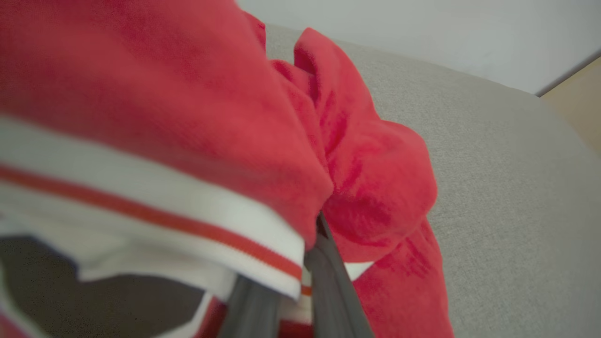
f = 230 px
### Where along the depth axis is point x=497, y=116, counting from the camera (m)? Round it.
About 0.28 m.

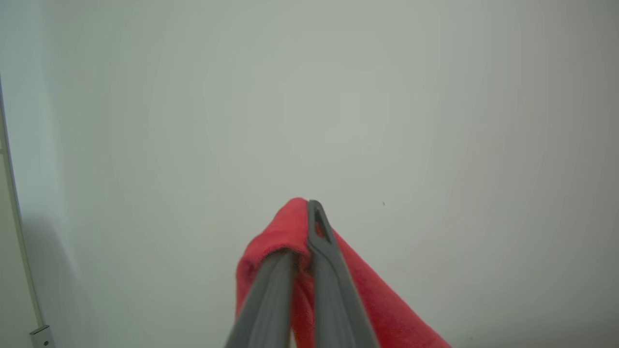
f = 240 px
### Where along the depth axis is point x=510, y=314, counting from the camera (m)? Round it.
About 0.50 m.

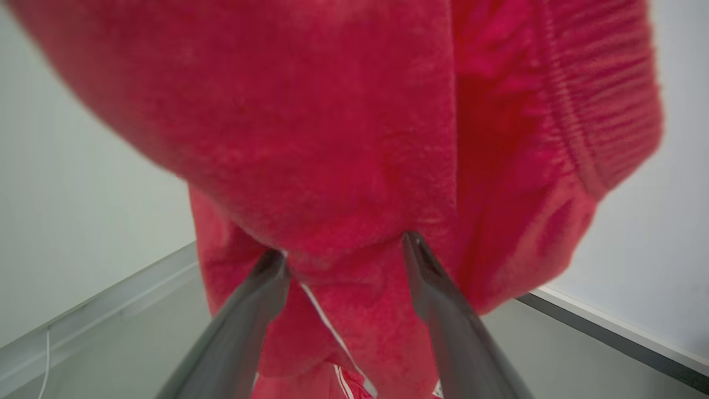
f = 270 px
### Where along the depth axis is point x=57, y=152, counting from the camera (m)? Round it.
About 0.45 m.

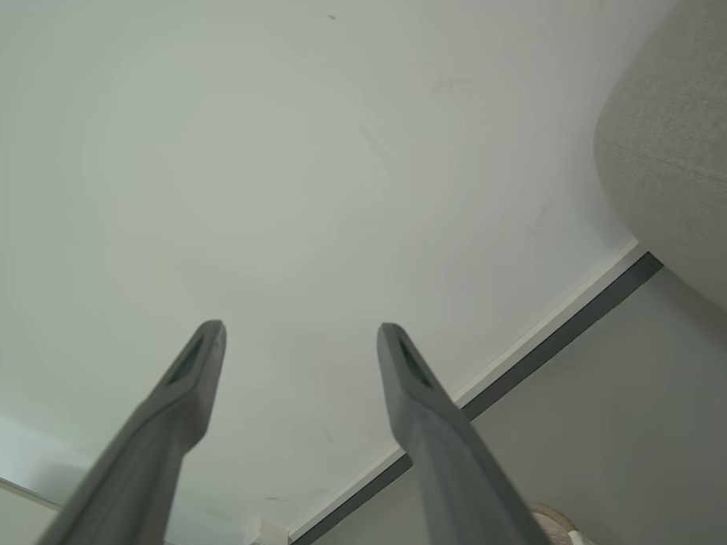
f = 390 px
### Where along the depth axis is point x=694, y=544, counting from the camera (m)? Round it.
About 0.42 m.

